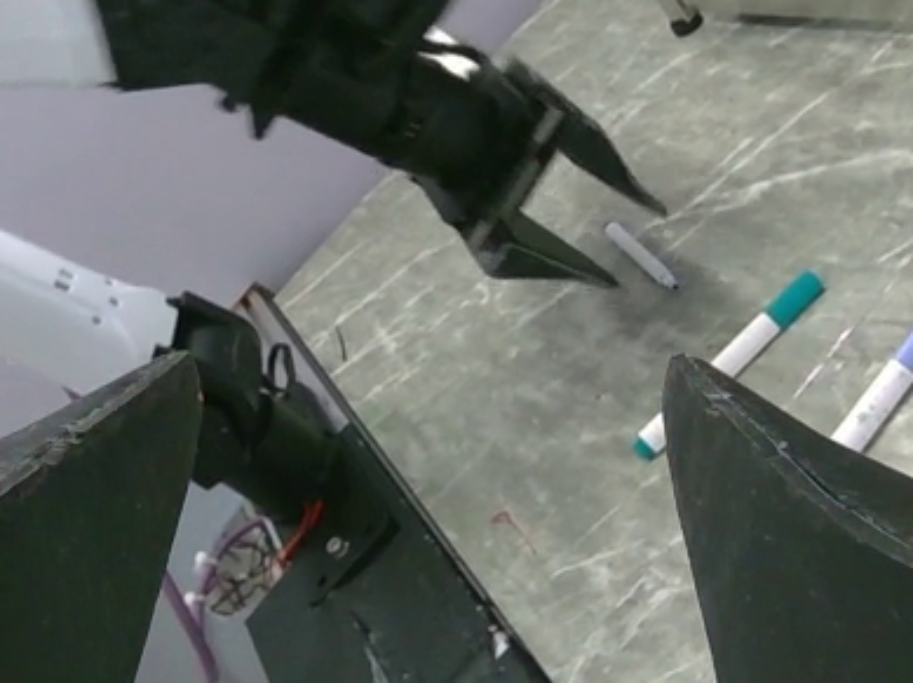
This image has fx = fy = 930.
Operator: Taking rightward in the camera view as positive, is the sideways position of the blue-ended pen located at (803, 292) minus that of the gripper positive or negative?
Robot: positive
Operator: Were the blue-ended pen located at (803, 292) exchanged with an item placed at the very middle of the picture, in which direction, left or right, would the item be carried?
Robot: right
